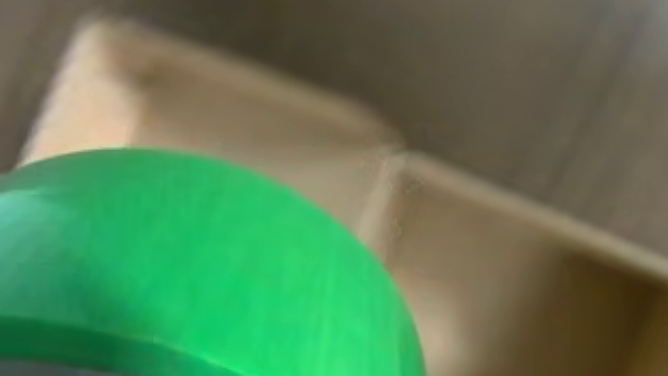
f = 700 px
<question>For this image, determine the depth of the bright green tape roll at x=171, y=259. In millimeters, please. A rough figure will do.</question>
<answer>Around 80 mm.</answer>
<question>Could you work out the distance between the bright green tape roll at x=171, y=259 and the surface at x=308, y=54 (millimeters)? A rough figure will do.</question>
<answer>Around 307 mm.</answer>
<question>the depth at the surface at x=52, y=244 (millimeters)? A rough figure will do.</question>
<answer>Around 79 mm.</answer>
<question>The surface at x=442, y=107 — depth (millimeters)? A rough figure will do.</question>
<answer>Around 360 mm.</answer>
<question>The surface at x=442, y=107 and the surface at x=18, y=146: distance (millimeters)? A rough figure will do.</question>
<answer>Around 234 mm.</answer>
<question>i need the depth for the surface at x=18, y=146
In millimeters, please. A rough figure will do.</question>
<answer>Around 408 mm.</answer>
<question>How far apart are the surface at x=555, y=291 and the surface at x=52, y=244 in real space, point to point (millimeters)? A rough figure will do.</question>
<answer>Around 302 mm.</answer>
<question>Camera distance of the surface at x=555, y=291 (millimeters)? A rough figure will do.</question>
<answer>Around 341 mm.</answer>
